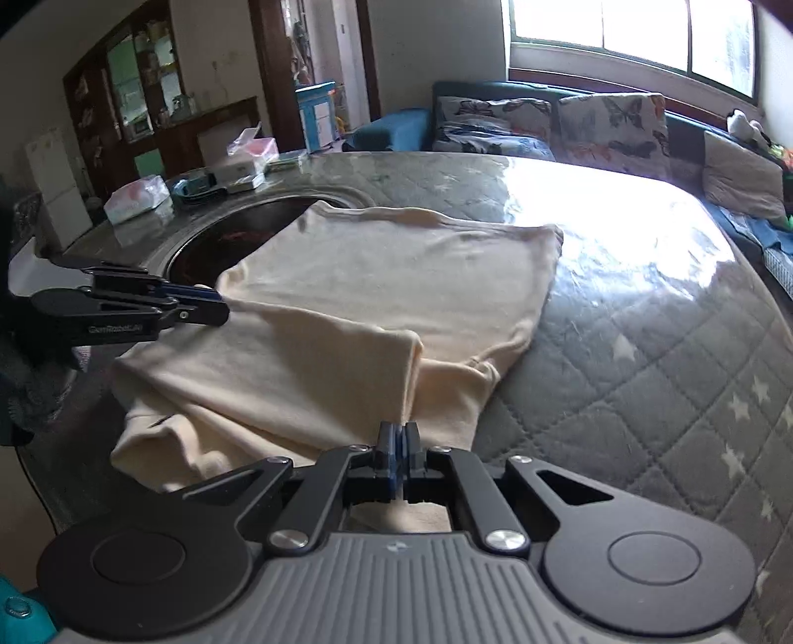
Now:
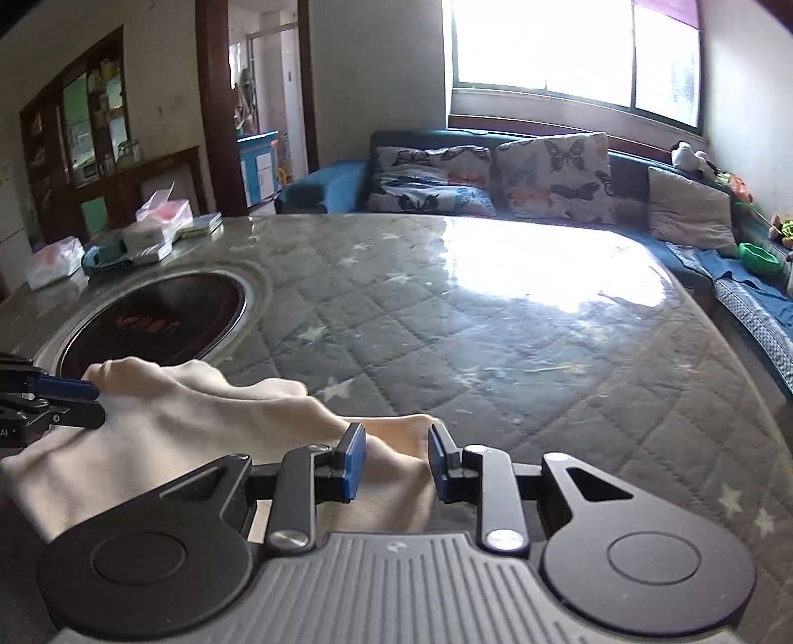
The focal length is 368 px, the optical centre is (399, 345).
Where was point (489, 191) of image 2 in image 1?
[550, 143]
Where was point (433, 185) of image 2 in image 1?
[496, 134]
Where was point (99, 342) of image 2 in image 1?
[207, 253]
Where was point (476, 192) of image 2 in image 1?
[537, 143]
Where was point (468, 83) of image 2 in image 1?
[526, 38]
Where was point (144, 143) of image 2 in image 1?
[200, 96]
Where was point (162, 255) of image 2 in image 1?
[256, 184]
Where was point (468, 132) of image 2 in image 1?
[529, 85]
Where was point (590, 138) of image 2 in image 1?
[647, 98]
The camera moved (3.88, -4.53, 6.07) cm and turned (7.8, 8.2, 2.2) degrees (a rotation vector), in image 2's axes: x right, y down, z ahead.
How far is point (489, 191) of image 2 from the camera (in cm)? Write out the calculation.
Same point in image 1: (550, 143)
Lens distortion: too large to triangulate
Depth ≈ 170.7 cm
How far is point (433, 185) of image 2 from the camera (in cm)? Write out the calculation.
Same point in image 1: (496, 134)
Lens distortion: too large to triangulate
Depth ≈ 163.6 cm
